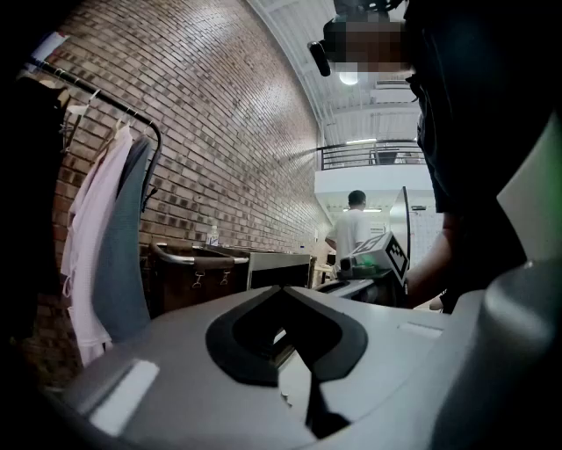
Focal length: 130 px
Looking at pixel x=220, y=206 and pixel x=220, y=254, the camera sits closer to pixel x=220, y=254.
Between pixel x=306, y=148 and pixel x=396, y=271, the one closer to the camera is pixel x=396, y=271.
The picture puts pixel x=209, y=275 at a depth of 39.6 centimetres.
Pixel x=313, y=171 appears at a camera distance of 315.6 centimetres.
